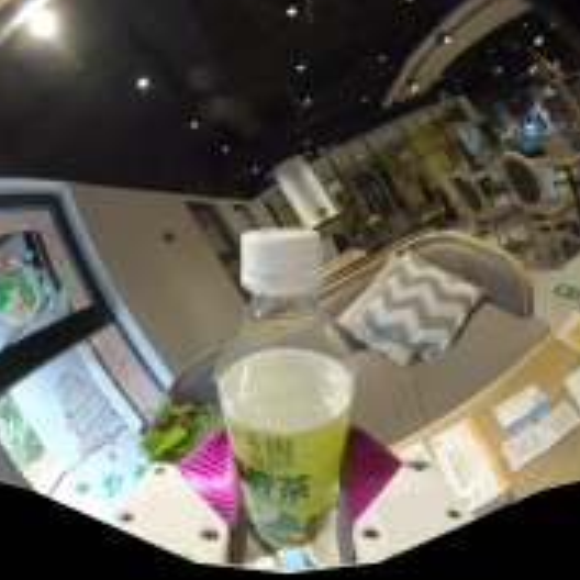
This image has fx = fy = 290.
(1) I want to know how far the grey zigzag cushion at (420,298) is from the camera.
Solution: 106.6cm.
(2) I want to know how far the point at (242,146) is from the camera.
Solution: 437.2cm.
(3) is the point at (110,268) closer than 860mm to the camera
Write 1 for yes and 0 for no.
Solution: 0
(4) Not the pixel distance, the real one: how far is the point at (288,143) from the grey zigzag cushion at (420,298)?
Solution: 479.3cm.
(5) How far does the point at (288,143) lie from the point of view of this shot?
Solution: 492.2cm.
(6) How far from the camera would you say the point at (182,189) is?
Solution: 339.6cm.
